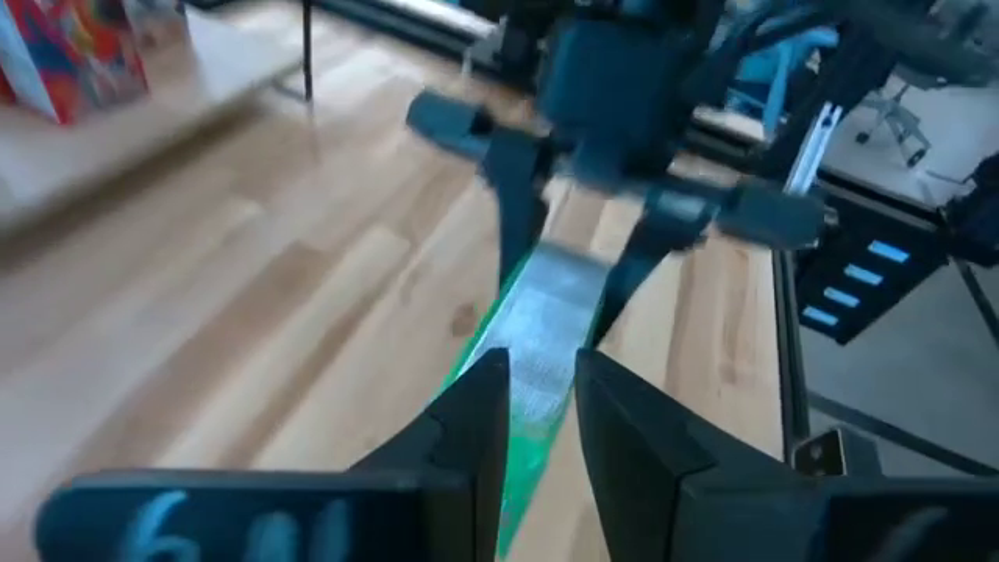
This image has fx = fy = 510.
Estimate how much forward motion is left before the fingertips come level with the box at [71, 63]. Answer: 282 millimetres forward.
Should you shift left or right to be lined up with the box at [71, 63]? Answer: Left, as far as I can tell.
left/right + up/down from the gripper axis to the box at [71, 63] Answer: Shift 311 millimetres left and 82 millimetres up.
